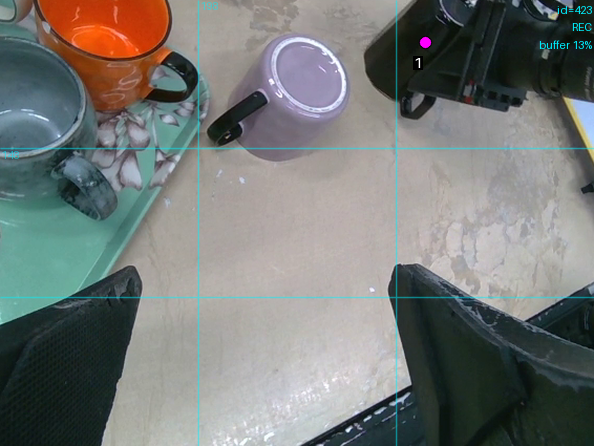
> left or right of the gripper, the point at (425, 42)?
Right.
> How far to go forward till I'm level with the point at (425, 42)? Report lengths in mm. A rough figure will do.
327 mm.
